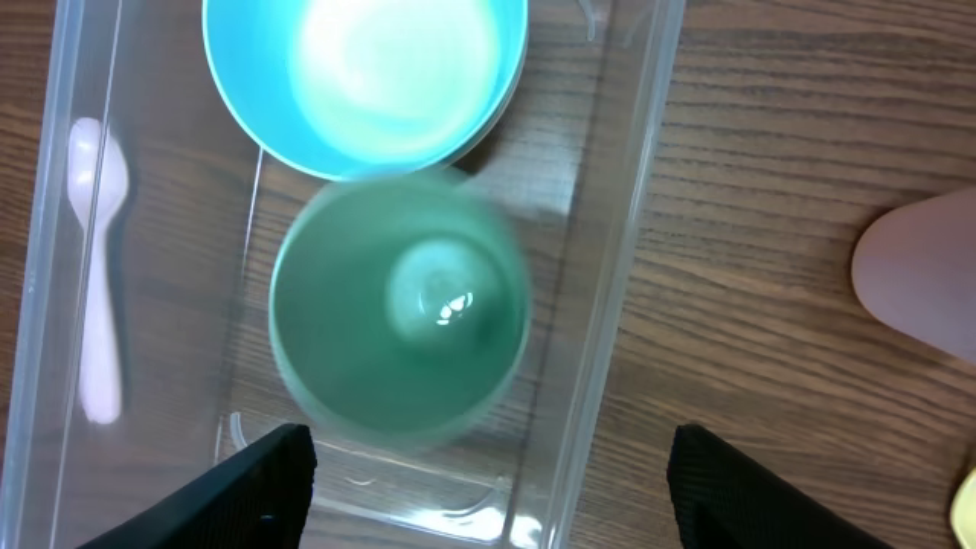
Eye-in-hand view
### Tell me the coordinates of the blue cup in the camera's frame of reference, where the axes are x right, y up, z backward, in centimetres.
[-5.2, 8.5, -22.3]

